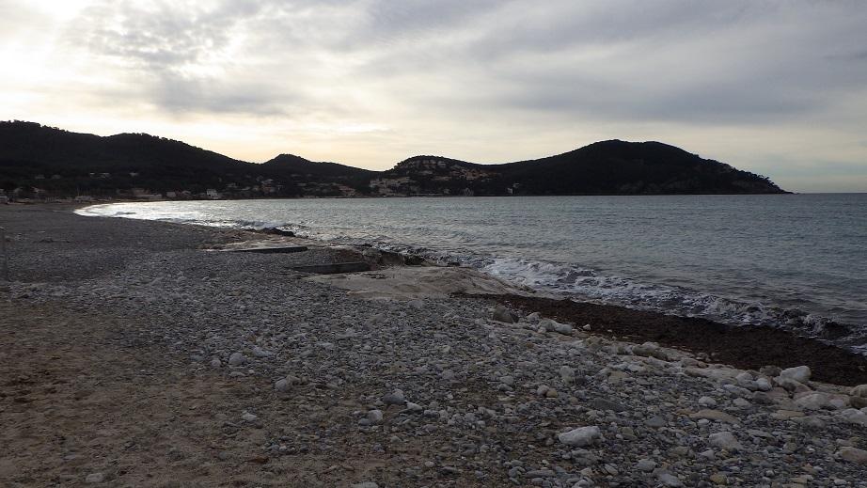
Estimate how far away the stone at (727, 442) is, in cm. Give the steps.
Edges: (708, 438), (742, 447)
True size ~ 34.8 cm
Size in the image = sqrt((742 - 708)**2 + (447 - 438)**2) = 35 px
Focal length ~ 530 px
Depth = focal length * true size / size in the image = 530 * 34.8 / 35 = 527.0 cm
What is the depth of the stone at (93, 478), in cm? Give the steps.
Edges: (84, 479), (105, 476)
True size ~ 16.8 cm
Size in the image = sqrt((105 - 84)**2 + (479 - 476)**2) = 21 px
Depth = focal length * true size / size in the image = 530 * 16.8 / 21 = 424.0 cm
